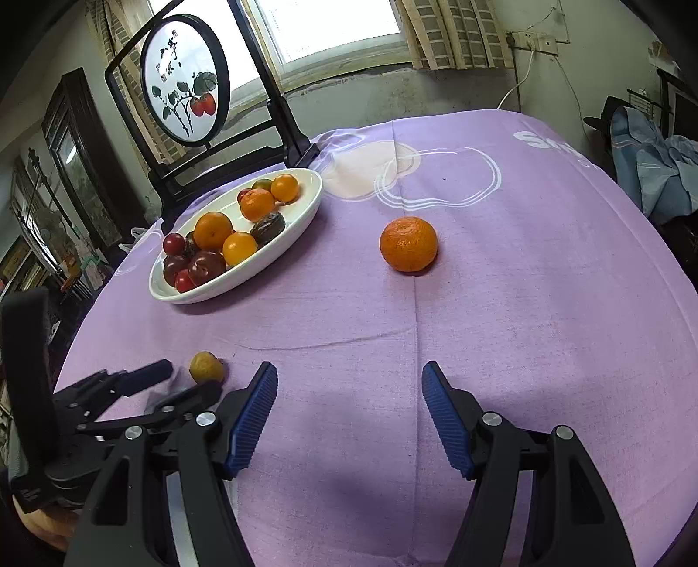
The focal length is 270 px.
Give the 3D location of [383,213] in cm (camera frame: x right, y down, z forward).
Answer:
(3.3, -8.4, 26.1)

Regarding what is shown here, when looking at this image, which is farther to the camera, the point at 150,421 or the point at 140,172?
the point at 140,172

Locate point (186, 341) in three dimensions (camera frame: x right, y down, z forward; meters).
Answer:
(-0.161, 0.044, 0.226)

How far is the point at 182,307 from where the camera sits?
265mm

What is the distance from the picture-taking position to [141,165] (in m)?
0.897

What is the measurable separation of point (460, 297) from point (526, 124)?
15.75 inches

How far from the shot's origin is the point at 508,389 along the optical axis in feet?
0.397

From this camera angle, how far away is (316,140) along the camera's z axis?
49.7cm

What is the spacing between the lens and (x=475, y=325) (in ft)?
0.503

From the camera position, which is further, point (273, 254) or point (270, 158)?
point (270, 158)

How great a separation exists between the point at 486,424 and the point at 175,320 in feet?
0.995

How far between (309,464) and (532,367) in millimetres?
137

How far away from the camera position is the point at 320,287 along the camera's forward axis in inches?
8.64

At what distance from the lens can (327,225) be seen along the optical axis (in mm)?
278

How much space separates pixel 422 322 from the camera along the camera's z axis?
169 mm

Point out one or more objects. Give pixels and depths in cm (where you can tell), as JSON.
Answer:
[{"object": "orange mandarin", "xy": [408, 244], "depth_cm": 18.3}, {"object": "dark-framed round painted screen", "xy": [186, 83]}]

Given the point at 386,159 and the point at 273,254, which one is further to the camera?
the point at 386,159

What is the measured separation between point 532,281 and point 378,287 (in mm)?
115
